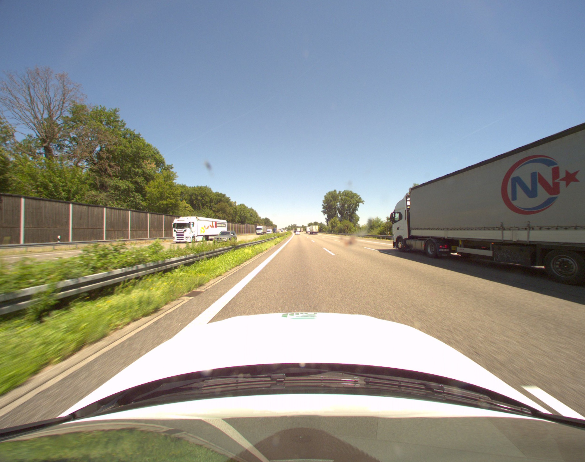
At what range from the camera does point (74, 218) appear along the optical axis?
2377 cm

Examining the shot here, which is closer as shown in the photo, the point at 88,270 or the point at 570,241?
the point at 88,270

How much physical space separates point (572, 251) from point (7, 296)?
11724 millimetres

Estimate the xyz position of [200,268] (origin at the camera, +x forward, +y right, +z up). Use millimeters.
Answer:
(7903, -3484, -1365)

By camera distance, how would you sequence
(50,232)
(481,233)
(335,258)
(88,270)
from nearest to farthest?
(88,270)
(481,233)
(335,258)
(50,232)

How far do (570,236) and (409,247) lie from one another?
8666mm

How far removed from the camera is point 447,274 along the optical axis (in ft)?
23.9

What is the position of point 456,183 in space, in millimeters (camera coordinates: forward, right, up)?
(9826, 7168, 2061)

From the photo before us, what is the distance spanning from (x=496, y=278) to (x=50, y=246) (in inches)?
1221

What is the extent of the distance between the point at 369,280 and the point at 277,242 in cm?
2280

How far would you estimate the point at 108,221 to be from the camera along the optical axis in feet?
91.8

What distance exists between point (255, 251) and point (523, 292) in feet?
41.9

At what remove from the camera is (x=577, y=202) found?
219 inches

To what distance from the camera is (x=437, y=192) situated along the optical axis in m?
11.2

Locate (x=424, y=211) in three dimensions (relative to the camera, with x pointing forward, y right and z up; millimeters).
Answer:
(12318, 7224, 992)

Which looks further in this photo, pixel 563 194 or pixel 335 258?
pixel 335 258

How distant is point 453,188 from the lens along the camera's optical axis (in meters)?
9.95

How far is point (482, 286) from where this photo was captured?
18.4 feet

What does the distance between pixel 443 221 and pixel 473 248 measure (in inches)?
66.1

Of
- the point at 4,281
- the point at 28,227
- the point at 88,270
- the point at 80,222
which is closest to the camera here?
the point at 4,281

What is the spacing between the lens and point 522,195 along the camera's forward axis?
22.8 feet

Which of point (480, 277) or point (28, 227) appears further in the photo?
point (28, 227)

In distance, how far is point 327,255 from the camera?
13.9 meters
